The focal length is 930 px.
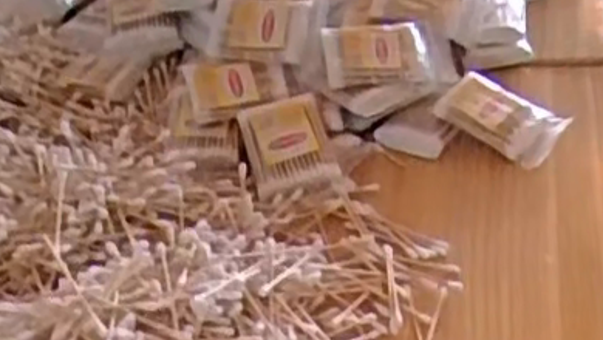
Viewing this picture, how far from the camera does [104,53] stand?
0.804 m

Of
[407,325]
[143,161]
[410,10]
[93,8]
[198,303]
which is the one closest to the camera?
[198,303]

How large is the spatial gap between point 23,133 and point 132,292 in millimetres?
238

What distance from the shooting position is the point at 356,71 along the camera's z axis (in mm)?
719

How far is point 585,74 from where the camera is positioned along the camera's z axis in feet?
2.557

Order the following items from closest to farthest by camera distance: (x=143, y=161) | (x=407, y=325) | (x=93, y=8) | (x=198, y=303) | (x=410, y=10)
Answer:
1. (x=198, y=303)
2. (x=407, y=325)
3. (x=143, y=161)
4. (x=410, y=10)
5. (x=93, y=8)

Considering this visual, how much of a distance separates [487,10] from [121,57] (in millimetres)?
314

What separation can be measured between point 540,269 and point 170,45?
37.4cm

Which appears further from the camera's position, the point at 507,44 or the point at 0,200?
the point at 507,44

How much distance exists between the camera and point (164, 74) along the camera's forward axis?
0.798 meters

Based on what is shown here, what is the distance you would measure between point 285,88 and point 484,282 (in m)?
0.233

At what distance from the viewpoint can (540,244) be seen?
0.617 metres

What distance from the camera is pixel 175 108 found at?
76.1 cm

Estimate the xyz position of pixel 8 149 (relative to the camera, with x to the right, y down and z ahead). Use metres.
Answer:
(-0.206, -0.015, 0.682)

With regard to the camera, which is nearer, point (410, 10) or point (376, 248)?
point (376, 248)

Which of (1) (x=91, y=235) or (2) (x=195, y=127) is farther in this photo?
(2) (x=195, y=127)

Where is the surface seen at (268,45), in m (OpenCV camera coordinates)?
(-0.026, -0.098, 0.738)

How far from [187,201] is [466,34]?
0.275 m

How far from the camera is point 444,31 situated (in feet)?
2.498

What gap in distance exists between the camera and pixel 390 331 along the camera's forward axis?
0.583 metres

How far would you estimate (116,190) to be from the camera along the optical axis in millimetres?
626

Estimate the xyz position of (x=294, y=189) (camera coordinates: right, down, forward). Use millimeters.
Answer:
(-5, 14, 676)

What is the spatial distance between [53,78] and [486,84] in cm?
36.2
